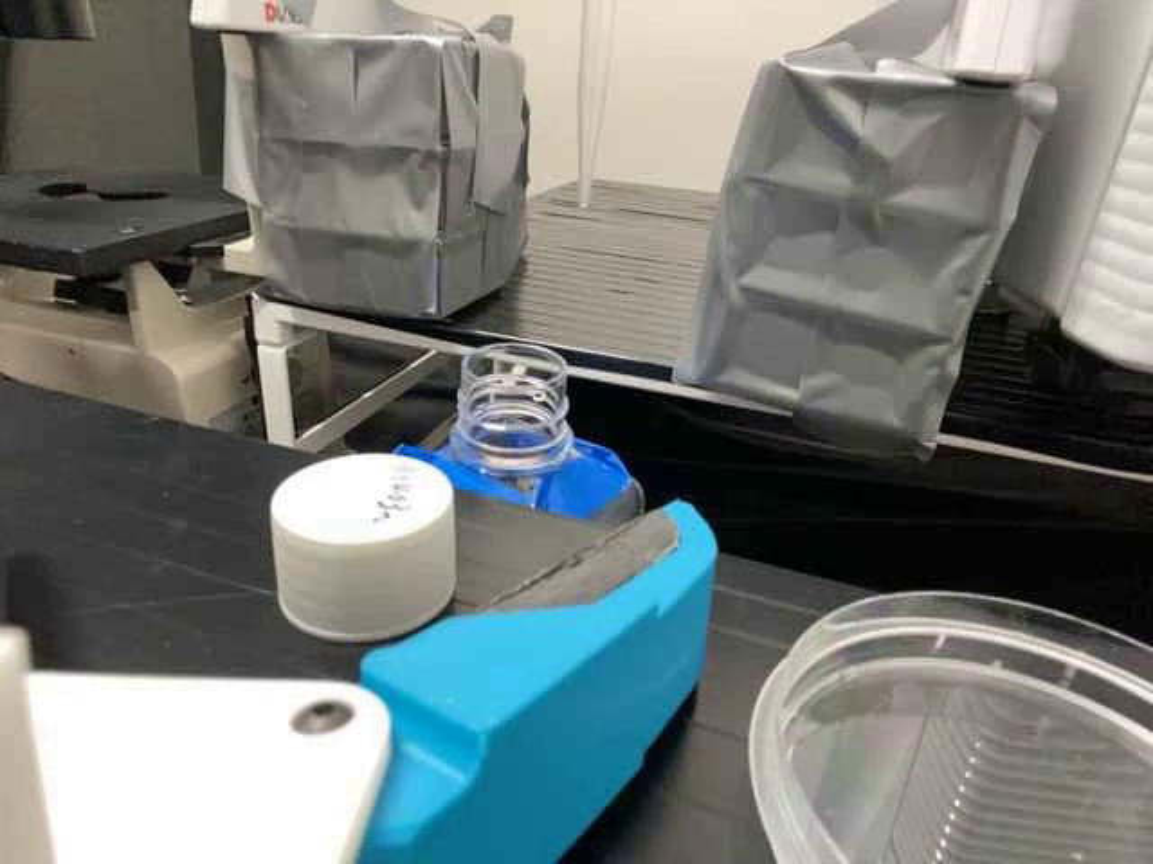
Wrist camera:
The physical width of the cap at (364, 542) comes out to 4cm.
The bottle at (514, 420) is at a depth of 26cm.
